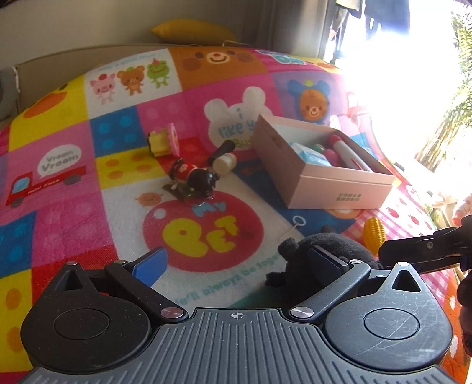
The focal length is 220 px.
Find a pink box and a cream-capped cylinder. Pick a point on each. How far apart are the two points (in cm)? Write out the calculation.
Pink box: at (324, 177), depth ≈ 26.4 cm
Cream-capped cylinder: at (223, 159), depth ≈ 31.0 cm
Offset in the image plane ≈ 13.4 cm
Depth offset = 31.0 - 26.4 = 4.6 cm
Total distance = √(offset in the image plane² + depth offset²) = √(13.4² + 4.6²) = 14.2 cm
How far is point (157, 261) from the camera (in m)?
0.118
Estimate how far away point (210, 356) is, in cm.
4.3
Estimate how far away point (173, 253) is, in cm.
19.5
